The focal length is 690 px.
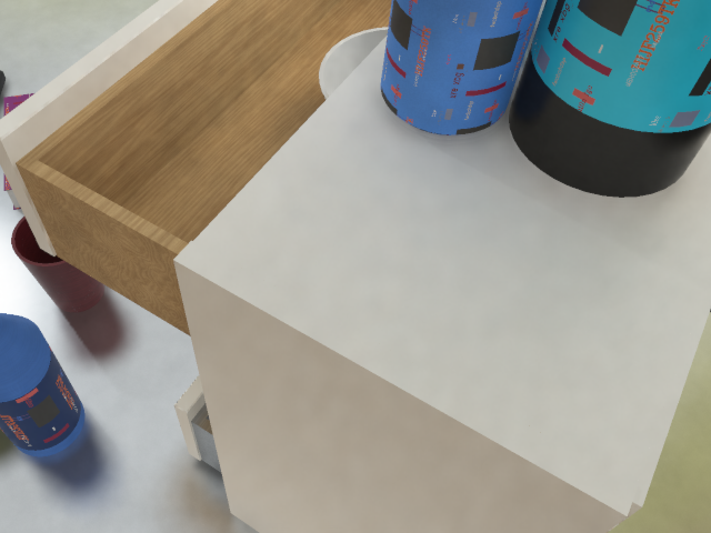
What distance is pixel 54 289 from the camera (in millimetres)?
629

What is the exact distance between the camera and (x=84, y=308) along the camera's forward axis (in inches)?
26.42

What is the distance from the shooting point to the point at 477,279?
29.1 cm

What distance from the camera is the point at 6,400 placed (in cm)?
49.6

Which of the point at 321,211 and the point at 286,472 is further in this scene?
the point at 286,472

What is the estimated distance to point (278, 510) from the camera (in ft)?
1.582

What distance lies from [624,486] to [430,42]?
188 millimetres

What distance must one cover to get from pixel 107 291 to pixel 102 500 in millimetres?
213

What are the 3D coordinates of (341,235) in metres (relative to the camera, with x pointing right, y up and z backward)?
(-0.006, 0.013, -0.299)

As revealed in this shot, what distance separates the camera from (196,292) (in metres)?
0.295

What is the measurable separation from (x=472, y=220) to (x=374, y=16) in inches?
13.13

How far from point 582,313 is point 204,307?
158mm

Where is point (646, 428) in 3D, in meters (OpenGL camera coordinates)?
(0.105, -0.059, -0.258)

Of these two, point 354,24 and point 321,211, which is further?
point 354,24

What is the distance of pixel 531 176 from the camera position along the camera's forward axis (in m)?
0.329

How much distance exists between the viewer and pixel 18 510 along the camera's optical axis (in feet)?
1.836

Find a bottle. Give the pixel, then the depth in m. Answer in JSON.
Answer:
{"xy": [14, 376], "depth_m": 0.485}
